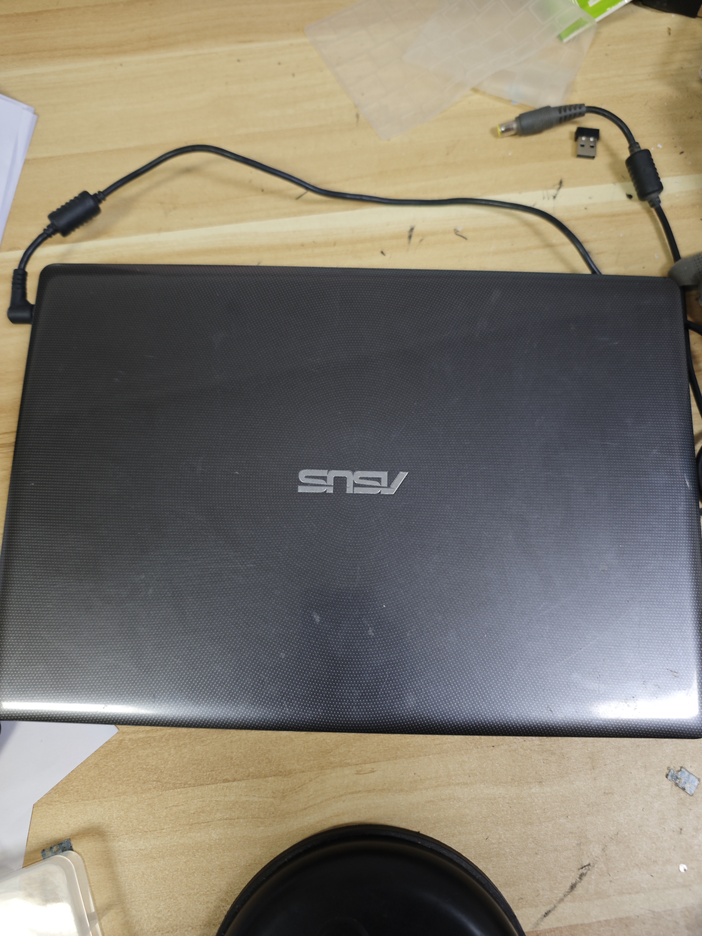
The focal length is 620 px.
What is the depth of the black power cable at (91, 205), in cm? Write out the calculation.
Edges: (11, 287), (580, 238)
Real size ≈ 33.4 cm
Size in the image = √((580 - 11)² + (287 - 238)²) = 571 px
Depth = focal length · real size / size in the image = 620 · 33.4 / 571 = 36.3 cm
